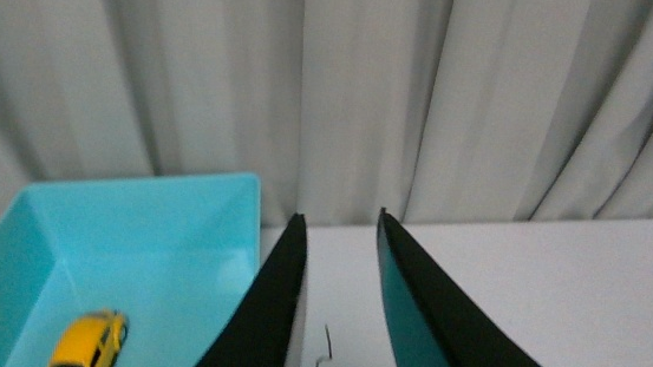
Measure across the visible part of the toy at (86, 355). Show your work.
Real size ≈ 4.9 cm
Endpoints: (58, 344), (112, 365)
Size in the image = √((112 − 58)² + (365 − 344)²) = 58 px
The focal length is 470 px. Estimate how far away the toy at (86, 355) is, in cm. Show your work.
Depth = focal length × real size / size in the image = 470 × 4.9 / 58 = 39.7 cm
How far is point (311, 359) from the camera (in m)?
0.421
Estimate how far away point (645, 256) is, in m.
0.518
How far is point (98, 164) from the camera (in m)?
0.486
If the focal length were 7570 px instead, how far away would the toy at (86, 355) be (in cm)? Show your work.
Depth = focal length × real size / size in the image = 7570 × 4.9 / 58 = 639.5 cm
